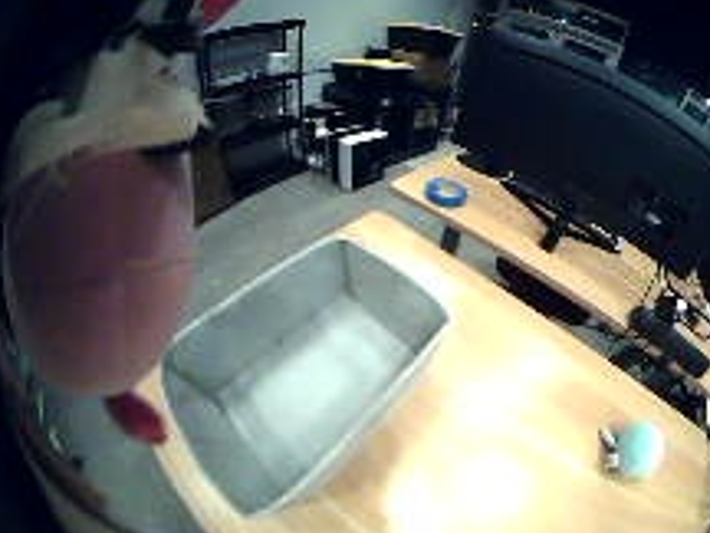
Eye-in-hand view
So how far away from us is the point at [626, 429] in this picture in millimeters? Answer: about 206 millimeters
How far is the point at [524, 310] from where the picture was taken in millimeters? Answer: about 473 millimeters
Please identify which of the point at [231, 152] and the point at [448, 347] is nearest the camera. Answer: the point at [448, 347]
What's the camera's distance to the point at [281, 442] in millimeters? Answer: about 343 millimeters
Does the point at [455, 399] or the point at [524, 103] sit farther from the camera? Answer: the point at [524, 103]
Say how far the point at [455, 399] is from the point at [448, 347]. (Unit: millimeters) Answer: about 104 millimeters
